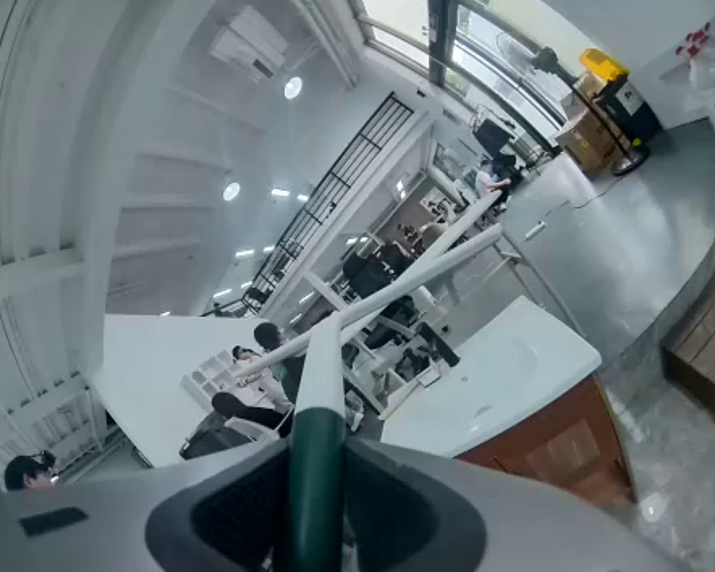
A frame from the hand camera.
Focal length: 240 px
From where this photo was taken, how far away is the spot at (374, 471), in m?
Approximately 0.072 m.
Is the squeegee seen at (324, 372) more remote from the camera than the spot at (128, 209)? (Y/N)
N.
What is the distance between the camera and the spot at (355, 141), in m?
Approximately 5.683 m.
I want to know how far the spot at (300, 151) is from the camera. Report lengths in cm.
Approximately 594.4 cm.
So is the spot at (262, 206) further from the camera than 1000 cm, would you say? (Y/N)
N.
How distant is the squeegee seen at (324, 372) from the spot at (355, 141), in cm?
Approximately 662.5 cm.
